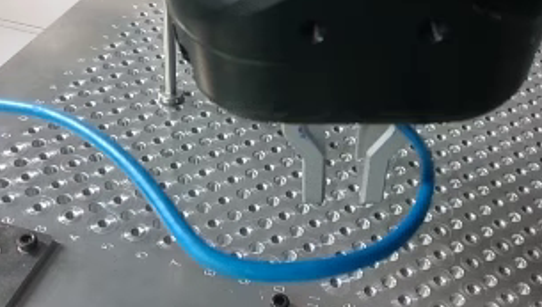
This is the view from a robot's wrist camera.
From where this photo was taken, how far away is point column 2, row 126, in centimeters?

37.7 centimeters.

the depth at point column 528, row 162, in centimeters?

40.7 centimeters.

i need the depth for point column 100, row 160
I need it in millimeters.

362 millimeters.

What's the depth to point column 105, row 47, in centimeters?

46.4 centimeters.

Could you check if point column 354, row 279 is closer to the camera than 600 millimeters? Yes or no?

Yes.

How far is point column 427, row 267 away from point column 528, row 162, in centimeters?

14.4 centimeters.

